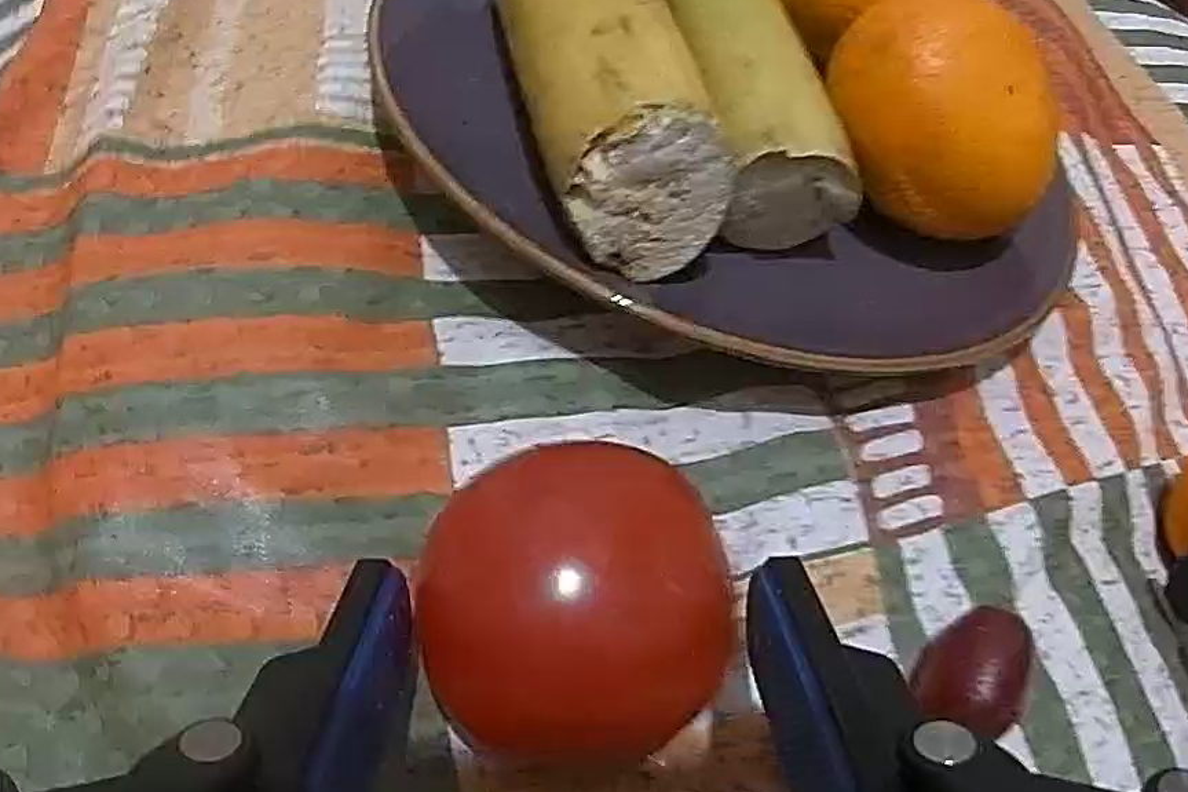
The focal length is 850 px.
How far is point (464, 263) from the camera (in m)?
0.177
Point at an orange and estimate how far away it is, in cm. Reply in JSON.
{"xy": [939, 83], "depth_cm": 16.6}
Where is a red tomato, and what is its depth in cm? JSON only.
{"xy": [571, 580], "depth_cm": 9.6}
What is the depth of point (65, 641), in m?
0.120
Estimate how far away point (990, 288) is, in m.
0.187
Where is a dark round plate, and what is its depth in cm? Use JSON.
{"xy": [870, 294], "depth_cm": 18.3}
